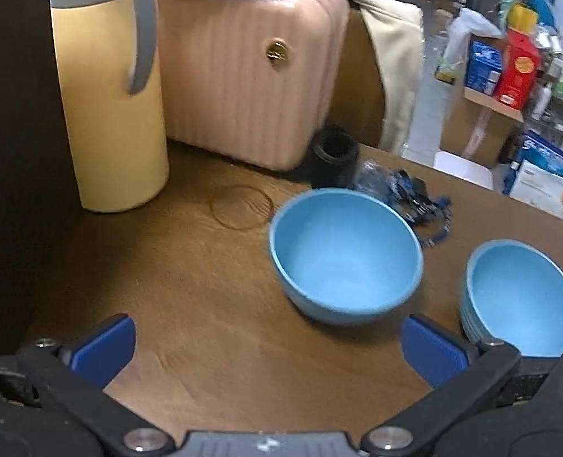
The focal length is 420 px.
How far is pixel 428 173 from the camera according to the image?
618 mm

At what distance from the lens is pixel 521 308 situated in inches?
17.25

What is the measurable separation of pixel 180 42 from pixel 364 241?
321 millimetres

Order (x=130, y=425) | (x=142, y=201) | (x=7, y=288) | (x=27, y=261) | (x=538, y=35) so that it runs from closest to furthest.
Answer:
(x=130, y=425), (x=7, y=288), (x=27, y=261), (x=142, y=201), (x=538, y=35)

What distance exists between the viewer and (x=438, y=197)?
529 millimetres

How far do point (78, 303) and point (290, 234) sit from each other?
24.0 centimetres

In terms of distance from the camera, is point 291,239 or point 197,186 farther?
point 197,186

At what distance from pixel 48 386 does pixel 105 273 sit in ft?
1.289

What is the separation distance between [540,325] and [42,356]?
49.7 centimetres

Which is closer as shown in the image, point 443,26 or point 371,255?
point 371,255

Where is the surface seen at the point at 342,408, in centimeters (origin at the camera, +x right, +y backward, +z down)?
(5.8, -36.8, 17.1)

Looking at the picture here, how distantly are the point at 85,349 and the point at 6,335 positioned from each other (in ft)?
1.076

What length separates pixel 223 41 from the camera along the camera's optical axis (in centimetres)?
44.6

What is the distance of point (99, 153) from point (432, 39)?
3.377 m

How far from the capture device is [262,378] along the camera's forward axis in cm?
38.1

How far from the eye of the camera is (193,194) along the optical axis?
0.533m

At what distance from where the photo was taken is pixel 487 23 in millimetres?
1859

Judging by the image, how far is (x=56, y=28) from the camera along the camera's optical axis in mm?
321

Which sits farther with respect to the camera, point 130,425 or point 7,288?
point 7,288

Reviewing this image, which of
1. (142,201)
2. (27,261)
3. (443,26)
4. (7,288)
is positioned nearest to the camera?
(7,288)

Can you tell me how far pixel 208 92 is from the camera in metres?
0.502

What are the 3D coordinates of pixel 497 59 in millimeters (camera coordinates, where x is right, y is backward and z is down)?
(1047, -1709, -806)

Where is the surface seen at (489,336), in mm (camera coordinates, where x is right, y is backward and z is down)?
(198, -356, 104)
